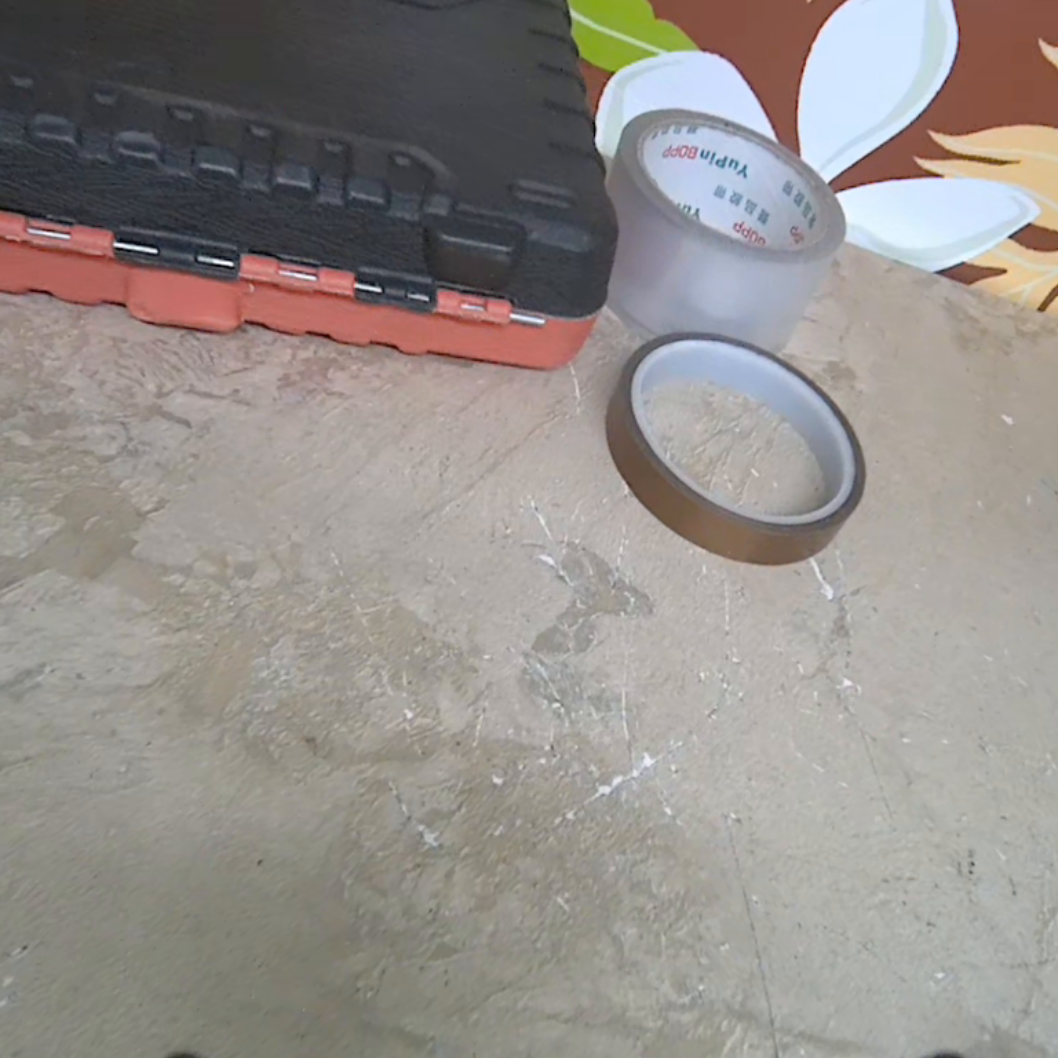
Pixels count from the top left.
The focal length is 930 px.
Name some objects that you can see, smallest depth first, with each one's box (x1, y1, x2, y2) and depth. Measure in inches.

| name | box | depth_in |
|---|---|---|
| brown tape roll | [606, 333, 865, 565] | 11.8 |
| clear tape roll | [608, 110, 846, 351] | 16.0 |

